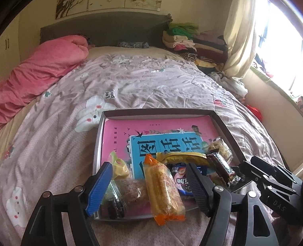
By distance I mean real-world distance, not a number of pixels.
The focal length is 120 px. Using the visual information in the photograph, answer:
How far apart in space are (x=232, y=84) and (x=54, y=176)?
1.60 m

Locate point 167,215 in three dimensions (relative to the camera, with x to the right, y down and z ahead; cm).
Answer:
(1.7, 9.9, 10.6)

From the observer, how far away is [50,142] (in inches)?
8.25

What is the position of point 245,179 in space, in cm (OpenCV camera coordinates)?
(19.1, 10.9, 17.6)

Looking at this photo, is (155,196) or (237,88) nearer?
(155,196)

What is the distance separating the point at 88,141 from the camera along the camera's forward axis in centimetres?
23.2

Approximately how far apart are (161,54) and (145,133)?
119.4 cm

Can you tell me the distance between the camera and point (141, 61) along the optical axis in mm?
723

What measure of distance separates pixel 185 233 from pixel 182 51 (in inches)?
67.05

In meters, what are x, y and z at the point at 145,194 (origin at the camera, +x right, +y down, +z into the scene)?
(-0.008, 0.092, 0.142)

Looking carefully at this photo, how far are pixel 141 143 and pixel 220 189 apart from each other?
0.20 meters

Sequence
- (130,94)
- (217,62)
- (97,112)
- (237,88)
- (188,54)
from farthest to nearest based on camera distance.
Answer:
(217,62), (188,54), (237,88), (130,94), (97,112)

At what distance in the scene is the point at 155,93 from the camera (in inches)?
16.97

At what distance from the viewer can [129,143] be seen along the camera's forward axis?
0.810 feet

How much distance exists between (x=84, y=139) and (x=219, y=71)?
1.80m

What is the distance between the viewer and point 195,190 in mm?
83

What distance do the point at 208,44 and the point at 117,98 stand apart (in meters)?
1.74

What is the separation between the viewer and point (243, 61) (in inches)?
44.72

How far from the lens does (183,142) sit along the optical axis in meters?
0.26

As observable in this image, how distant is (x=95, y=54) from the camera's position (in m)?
0.98

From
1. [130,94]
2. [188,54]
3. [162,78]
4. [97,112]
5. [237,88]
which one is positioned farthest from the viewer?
[188,54]

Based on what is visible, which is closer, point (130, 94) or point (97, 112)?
point (97, 112)
